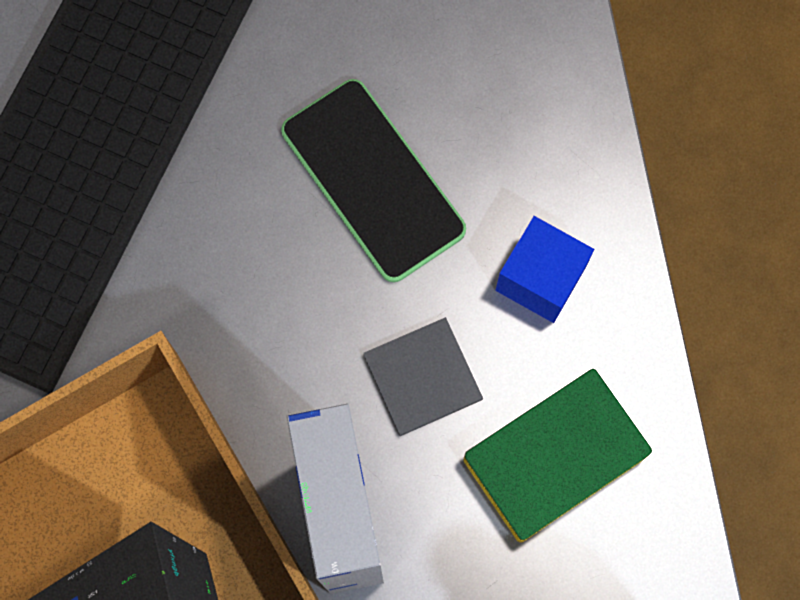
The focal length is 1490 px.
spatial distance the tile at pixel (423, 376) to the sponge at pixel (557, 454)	11.2 cm
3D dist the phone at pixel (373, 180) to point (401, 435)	19.2 cm
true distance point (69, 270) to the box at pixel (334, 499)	32.4 cm
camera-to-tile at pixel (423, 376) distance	107.5 cm
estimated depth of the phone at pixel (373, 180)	110.9 cm
